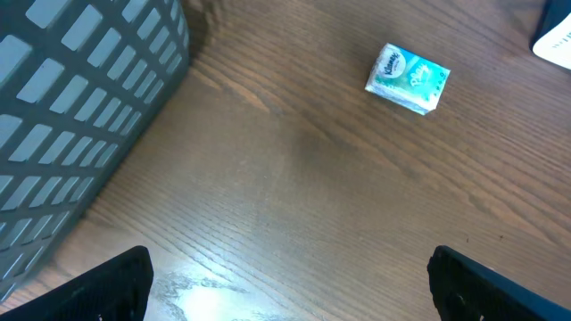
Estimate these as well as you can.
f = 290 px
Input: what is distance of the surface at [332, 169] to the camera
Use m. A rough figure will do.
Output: The surface at [332, 169] sits about 0.32 metres away.
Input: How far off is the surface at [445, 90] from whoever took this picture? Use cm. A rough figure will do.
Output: Maybe 34 centimetres.
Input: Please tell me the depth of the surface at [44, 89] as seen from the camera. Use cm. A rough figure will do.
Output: 16 centimetres or so.
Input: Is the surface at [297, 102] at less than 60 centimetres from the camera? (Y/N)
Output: Y
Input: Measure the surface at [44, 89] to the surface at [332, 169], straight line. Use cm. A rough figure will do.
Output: It's about 25 centimetres.
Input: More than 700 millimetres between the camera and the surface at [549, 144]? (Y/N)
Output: N
